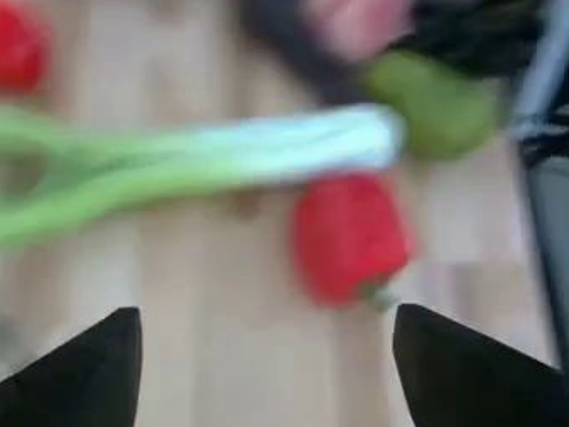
The red pepper at [350, 238]: how wide? Give it in cm. Number only.

6.8

Along the viewing direction, how far away is the red pepper at [350, 238]? Give it in cm. Number only.

32.7

